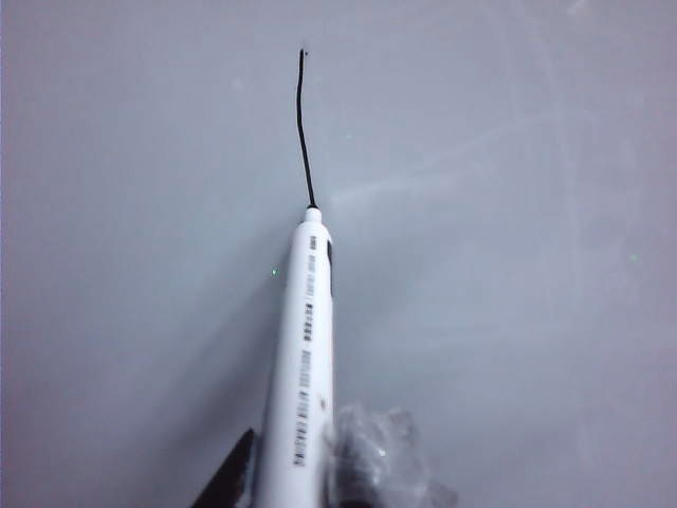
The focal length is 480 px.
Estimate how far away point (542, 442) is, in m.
0.192
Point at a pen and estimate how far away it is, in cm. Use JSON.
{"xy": [304, 339], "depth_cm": 10.9}
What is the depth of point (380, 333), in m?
0.192
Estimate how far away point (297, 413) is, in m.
0.090
